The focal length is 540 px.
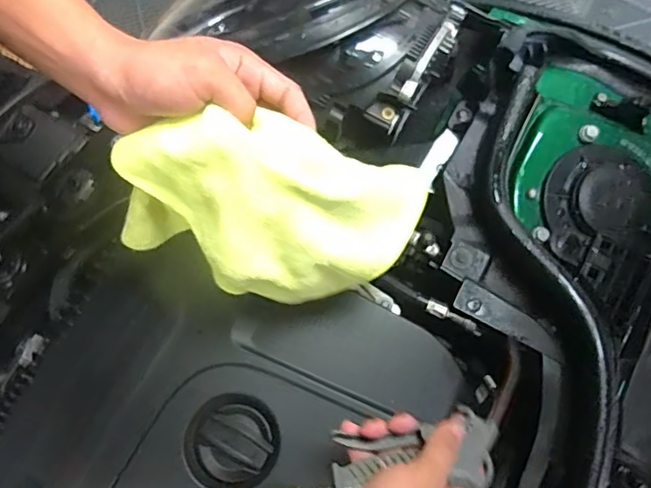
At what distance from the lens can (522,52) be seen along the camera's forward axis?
1.896 ft

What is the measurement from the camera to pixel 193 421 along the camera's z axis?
0.486 metres

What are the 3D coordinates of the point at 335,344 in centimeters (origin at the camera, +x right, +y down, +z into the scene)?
(0.9, 9.4, 50.8)

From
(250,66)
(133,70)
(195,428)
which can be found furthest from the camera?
(195,428)

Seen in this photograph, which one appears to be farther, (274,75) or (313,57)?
(313,57)

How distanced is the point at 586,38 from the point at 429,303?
1.234 ft

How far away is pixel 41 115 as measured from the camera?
706 mm

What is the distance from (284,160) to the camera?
347 millimetres

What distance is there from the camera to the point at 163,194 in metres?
0.389

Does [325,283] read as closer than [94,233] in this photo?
Yes

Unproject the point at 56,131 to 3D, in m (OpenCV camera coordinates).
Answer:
(-0.352, -0.147, 0.709)

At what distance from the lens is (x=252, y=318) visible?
1.678 feet

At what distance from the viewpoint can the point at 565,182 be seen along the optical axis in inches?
22.03

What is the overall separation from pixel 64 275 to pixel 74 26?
1.273ft

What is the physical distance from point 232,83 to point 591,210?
0.394m

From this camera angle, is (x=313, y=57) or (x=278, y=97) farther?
(x=313, y=57)

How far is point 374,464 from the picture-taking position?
393 millimetres

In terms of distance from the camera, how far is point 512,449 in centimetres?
57.8

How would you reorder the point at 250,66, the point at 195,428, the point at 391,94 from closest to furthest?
the point at 250,66, the point at 195,428, the point at 391,94

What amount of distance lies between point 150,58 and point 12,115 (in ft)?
1.475

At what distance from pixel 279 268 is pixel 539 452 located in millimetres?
300

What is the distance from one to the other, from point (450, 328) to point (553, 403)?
148 mm

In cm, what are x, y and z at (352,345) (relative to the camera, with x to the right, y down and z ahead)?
(2.5, 9.6, 50.9)
